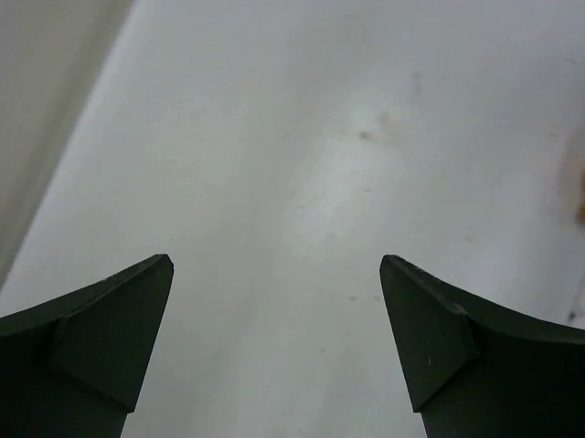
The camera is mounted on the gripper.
<question>In the actual world, the spot at (566, 64) is how far from the spot at (368, 157)?</question>
<answer>0.243 meters</answer>
<question>distance from camera to the spot at (371, 316)?</question>
<answer>0.410 meters</answer>
<question>Which lies at the greater depth: the spot at (241, 121) or the spot at (337, 296)?</question>
<answer>the spot at (241, 121)</answer>
<question>The spot at (476, 37) is how far from the camera?</question>
<answer>0.433 meters</answer>
<question>What's the range from the camera to the spot at (566, 64)?</question>
<answer>0.404 meters</answer>
<question>What's the distance to the spot at (368, 157) from the camera position?</question>
<answer>0.440 meters</answer>
<question>Camera distance of the spot at (224, 406)?</question>
<answer>0.434 meters</answer>
